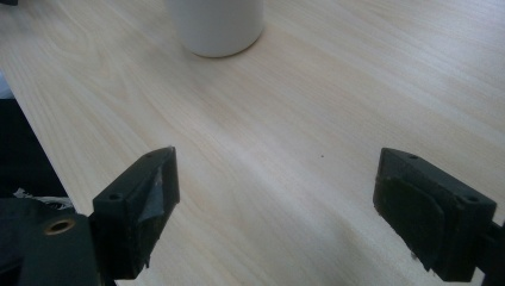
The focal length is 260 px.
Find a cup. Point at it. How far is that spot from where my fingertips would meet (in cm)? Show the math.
Where the fingertips would meet: at (272, 158), depth: about 11.2 cm
Cup: at (218, 24), depth: about 17.3 cm
Forward = object depth - fingertip depth = 17.3 - 11.2 = 6.1 cm
Right of the fingertips: about -3.1 cm
Down from the fingertips: about -8.6 cm
Distance = sqrt(forward^2 + right^2 + down^2) = sqrt(6.1^2 + (-3.1)^2 + (-8.6)^2) = 11.0 cm
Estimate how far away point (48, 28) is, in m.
0.253
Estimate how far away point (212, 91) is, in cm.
18.5
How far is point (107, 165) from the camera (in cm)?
16.3
